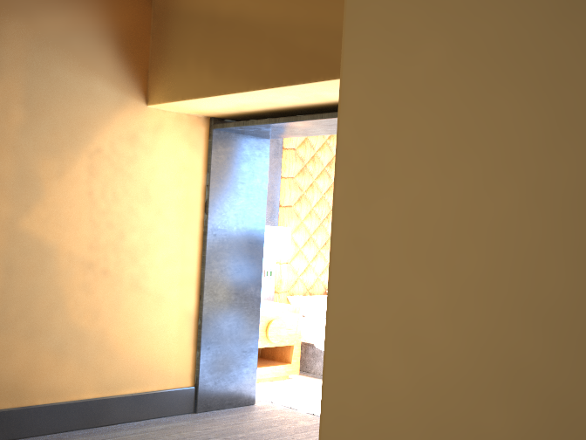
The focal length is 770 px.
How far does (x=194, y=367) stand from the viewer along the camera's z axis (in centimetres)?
572

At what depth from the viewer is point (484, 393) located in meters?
0.68

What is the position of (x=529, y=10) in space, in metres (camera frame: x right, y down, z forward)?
(0.20, -0.18, 0.67)

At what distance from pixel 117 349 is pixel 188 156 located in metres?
1.47

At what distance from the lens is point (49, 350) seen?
4898 mm

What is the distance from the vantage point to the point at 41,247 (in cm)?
485

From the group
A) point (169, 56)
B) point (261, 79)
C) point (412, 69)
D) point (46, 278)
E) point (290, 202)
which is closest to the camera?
point (412, 69)

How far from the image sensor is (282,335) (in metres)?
7.01

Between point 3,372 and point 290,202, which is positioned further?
point 290,202

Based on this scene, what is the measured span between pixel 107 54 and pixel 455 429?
4.83 m

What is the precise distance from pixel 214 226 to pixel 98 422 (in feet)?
5.32

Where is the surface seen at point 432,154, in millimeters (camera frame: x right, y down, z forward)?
(132, -61, 735)

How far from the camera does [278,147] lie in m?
7.84

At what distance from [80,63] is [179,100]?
2.19 feet

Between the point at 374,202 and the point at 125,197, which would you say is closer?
the point at 374,202

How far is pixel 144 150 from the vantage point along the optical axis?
5365mm

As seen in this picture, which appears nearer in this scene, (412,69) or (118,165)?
(412,69)

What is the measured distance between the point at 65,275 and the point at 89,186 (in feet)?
1.97

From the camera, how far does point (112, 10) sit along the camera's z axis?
5.16 metres

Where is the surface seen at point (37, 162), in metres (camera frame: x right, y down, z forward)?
(-1.60, -0.36, 4.82)

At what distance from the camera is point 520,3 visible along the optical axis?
679 millimetres

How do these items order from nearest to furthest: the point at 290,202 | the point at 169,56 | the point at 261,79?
the point at 261,79 < the point at 169,56 < the point at 290,202

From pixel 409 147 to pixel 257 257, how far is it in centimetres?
535
